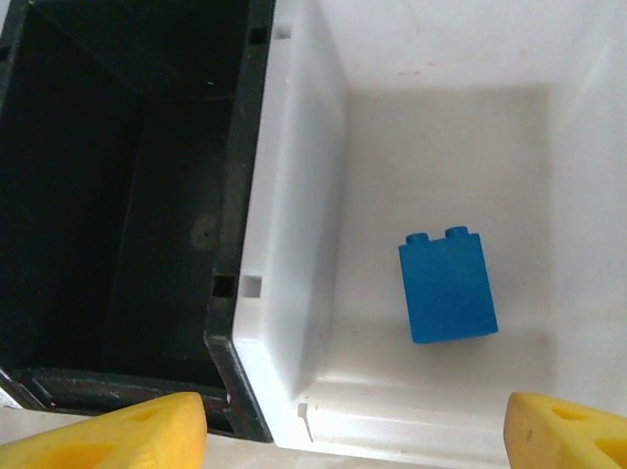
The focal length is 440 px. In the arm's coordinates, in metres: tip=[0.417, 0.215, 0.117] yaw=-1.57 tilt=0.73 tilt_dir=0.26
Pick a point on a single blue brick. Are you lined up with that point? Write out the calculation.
Single blue brick: at (445, 286)
Where the gripper would land if it went straight down: (395, 393)
Gap right in the image ≈ 0.019 m
Gap up in the image ≈ 0.038 m
Image right, in the arm's axes = (cos(yaw), sin(yaw)) = (cos(-1.57), sin(-1.57)) = (0.001, -1.000)
Image up, in the arm's axes = (-sin(yaw), cos(yaw)) = (1.000, 0.001)
Move = gap right * image right + gap up * image up = 0.019 * (0.001, -1.000) + 0.038 * (1.000, 0.001) = (0.038, -0.019) m
New position = tip + move = (0.417, 0.215) + (0.038, -0.019) = (0.455, 0.196) m
Distance to move = sqrt(0.038^2 + (-0.019)^2) = 0.042 m
Lined up (within 0.02 m)? 0.042 >= 0.02, so no
